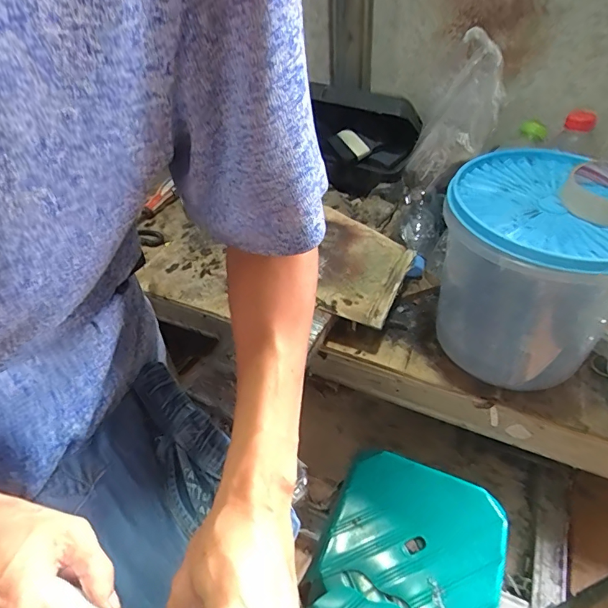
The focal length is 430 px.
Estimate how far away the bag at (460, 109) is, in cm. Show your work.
Edges: (483, 29), (427, 192)
Actual size ≈ 26.6 cm
Size in the image = √((483 − 427)² + (192 − 29)²) = 172 px
Depth = focal length × actual size ÷ size in the image = 430 × 26.6 ÷ 172 = 66.5 cm
